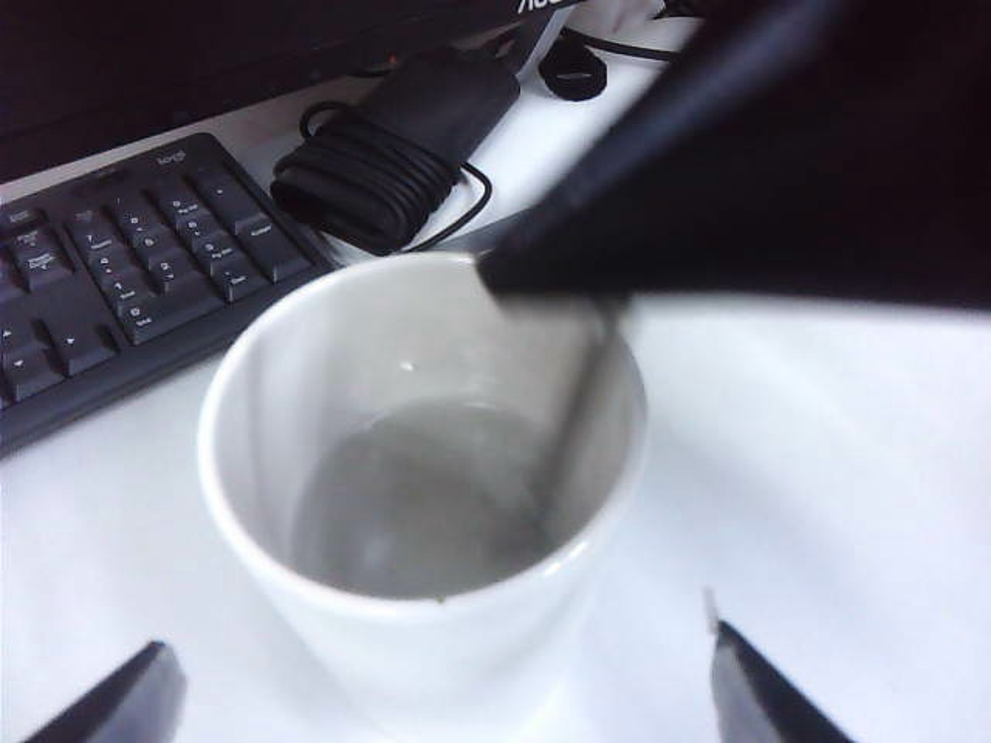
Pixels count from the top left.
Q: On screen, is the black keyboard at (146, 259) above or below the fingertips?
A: above
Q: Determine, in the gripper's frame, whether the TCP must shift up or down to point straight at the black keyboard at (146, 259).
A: down
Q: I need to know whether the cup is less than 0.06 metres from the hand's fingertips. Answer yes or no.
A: no
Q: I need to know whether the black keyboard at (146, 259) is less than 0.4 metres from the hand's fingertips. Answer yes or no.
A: yes
